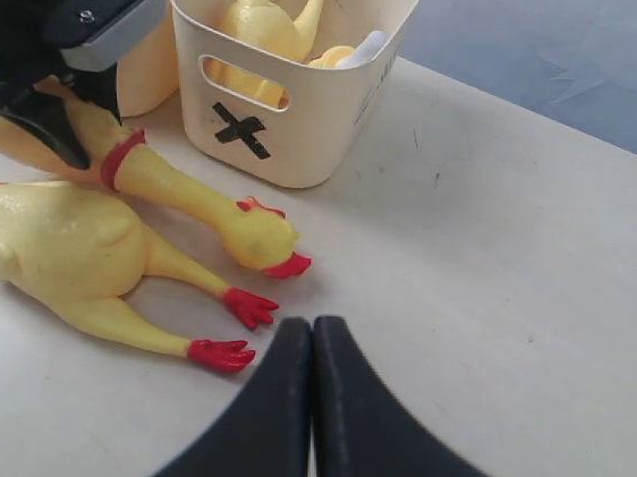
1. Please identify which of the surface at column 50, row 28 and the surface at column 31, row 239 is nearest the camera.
surface at column 50, row 28
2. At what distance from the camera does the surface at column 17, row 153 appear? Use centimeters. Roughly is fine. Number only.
39
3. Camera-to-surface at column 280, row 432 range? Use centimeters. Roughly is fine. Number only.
8
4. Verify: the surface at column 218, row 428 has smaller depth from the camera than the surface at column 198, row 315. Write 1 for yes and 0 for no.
1
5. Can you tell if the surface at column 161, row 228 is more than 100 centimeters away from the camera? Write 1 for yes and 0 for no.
0
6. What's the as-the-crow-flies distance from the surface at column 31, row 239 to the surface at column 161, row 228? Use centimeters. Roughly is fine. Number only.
11
